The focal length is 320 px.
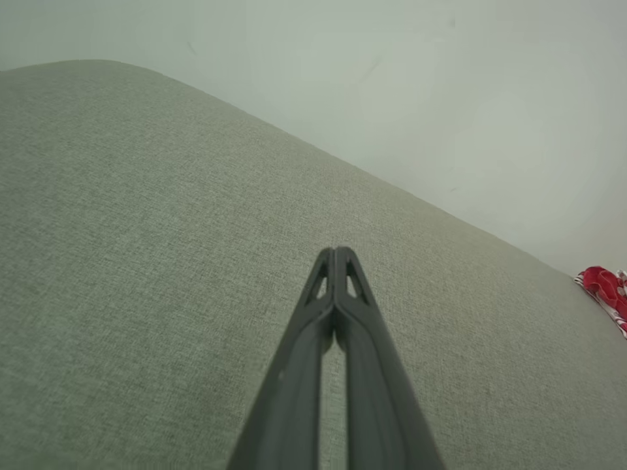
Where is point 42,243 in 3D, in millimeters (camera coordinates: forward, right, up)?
(169, -144, -5)

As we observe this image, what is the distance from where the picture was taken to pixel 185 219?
220 millimetres

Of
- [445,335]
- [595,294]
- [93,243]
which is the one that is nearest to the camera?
[93,243]

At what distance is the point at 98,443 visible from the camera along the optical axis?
12.4 cm

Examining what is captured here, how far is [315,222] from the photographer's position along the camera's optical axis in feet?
0.908

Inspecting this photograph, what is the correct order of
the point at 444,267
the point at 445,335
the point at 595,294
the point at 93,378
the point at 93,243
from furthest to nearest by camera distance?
1. the point at 595,294
2. the point at 444,267
3. the point at 445,335
4. the point at 93,243
5. the point at 93,378

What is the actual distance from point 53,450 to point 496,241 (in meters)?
0.537

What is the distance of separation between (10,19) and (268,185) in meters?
0.617

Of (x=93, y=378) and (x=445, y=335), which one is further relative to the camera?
(x=445, y=335)

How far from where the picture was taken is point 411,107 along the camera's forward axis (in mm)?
565

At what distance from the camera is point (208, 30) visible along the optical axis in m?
0.524

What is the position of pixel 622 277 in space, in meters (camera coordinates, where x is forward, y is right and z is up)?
(0.481, 0.513, -0.070)

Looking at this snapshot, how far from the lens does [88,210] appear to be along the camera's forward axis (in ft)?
0.642

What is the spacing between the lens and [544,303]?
1.175ft

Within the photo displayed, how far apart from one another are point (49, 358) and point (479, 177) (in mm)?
677

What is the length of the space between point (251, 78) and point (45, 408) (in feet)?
1.812

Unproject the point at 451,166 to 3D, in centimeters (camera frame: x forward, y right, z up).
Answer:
(61.2, 26.9, 13.4)

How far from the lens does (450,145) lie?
0.593 metres

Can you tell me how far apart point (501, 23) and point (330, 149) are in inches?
13.55

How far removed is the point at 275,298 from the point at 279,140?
24.6cm

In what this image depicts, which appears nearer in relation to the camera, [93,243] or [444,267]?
[93,243]

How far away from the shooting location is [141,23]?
1.722 feet

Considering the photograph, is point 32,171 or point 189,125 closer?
point 32,171
